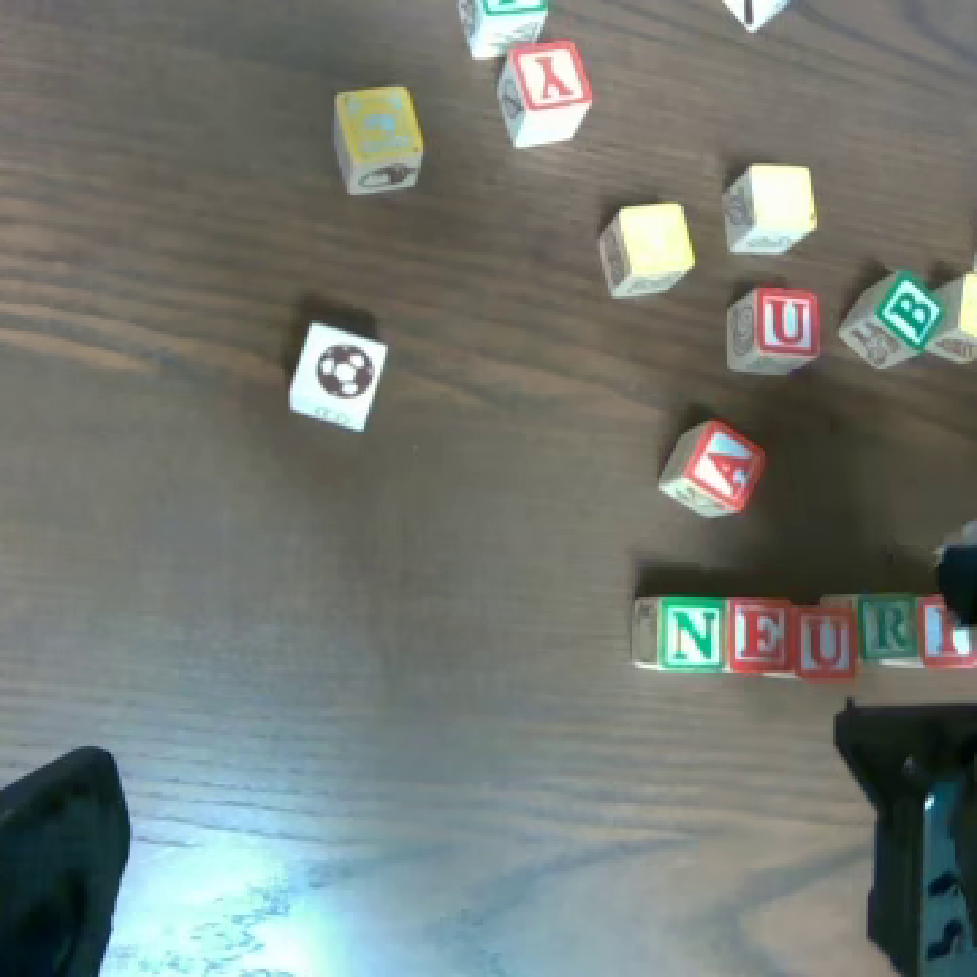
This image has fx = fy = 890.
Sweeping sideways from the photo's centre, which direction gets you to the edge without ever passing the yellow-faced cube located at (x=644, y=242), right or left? Left
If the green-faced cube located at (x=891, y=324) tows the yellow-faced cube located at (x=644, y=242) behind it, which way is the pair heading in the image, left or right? Right
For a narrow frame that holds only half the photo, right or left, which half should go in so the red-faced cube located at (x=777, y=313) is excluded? Left
